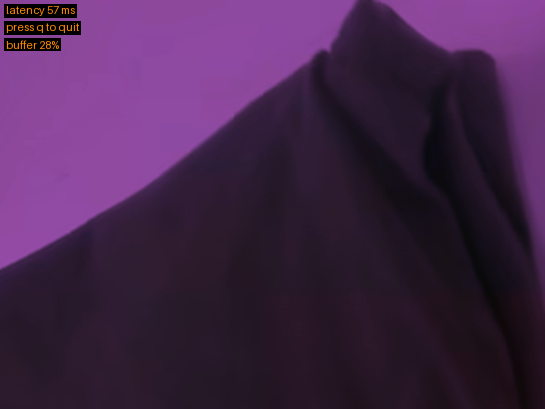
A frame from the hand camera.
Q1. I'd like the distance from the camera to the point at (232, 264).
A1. approximately 335 mm

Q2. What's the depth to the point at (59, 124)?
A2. approximately 466 mm

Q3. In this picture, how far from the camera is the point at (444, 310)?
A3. approximately 281 mm

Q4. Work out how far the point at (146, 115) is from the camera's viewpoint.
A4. approximately 430 mm

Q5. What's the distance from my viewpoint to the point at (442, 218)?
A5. approximately 301 mm

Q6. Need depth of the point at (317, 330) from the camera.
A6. approximately 298 mm

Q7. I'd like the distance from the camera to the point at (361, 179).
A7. approximately 326 mm

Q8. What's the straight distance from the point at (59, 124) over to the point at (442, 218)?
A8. approximately 216 mm

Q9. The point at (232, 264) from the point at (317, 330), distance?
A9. approximately 46 mm

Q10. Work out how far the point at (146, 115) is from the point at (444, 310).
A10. approximately 185 mm

